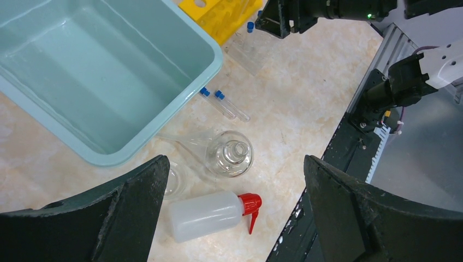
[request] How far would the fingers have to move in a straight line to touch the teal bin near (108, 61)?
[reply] 37 centimetres.
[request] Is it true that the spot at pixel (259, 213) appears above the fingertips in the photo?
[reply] No.
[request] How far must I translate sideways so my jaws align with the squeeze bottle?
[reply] 4 centimetres to the left.
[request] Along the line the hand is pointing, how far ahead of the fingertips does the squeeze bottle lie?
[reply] 5 centimetres.
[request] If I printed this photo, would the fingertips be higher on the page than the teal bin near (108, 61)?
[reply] No.
